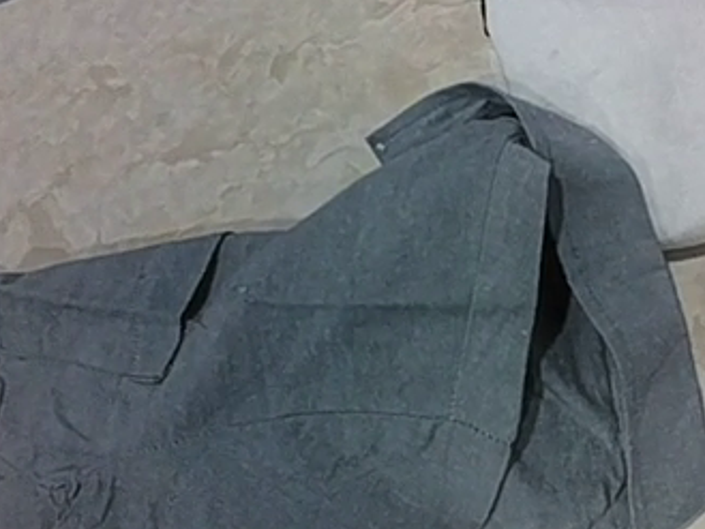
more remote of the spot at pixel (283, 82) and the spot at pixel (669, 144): the spot at pixel (283, 82)
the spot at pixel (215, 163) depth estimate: 386 millimetres
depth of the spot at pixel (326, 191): 357 millimetres
